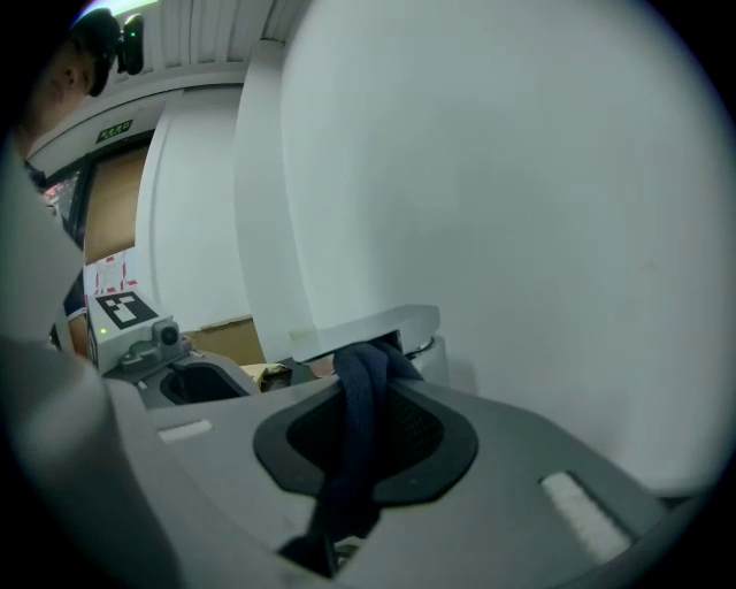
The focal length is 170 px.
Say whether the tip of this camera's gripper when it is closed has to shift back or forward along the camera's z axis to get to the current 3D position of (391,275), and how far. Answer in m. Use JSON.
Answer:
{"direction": "forward", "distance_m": 0.111}

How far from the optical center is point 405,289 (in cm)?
20.3

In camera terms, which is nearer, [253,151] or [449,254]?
[449,254]

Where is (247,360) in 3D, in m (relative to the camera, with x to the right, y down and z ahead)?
(-0.540, 0.308, 0.652)

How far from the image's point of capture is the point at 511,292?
0.360ft

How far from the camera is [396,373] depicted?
0.095 metres

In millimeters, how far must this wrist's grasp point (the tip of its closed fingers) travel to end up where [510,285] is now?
126

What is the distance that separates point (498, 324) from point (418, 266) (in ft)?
0.316

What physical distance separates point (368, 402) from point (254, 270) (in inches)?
23.30

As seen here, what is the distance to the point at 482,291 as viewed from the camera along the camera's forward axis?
0.129m

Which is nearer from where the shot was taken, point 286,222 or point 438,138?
point 438,138

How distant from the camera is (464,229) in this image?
13.0cm

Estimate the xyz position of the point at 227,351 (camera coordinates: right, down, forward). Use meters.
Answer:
(-0.630, 0.266, 0.622)

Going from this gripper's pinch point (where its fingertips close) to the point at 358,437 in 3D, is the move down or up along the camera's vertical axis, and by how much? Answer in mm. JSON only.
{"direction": "down", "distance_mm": 31}

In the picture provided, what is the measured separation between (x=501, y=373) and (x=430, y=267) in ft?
0.392

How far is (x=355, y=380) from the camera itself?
85mm

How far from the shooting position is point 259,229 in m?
0.524

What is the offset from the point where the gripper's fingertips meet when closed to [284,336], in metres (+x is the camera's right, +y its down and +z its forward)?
(-0.289, 0.104, 0.455)

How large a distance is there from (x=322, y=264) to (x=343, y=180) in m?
0.198

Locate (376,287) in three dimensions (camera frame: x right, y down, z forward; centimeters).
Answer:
(1.1, -0.6, 25.0)

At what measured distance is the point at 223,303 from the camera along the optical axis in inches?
27.00

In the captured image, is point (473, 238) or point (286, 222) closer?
point (473, 238)

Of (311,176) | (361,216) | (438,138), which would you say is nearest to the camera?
(438,138)

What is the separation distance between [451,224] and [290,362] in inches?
20.88

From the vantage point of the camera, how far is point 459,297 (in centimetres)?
14.8

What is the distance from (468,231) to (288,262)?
0.582 m

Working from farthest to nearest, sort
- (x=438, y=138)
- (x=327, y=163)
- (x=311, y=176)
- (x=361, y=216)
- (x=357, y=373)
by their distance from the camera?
(x=311, y=176), (x=327, y=163), (x=361, y=216), (x=438, y=138), (x=357, y=373)
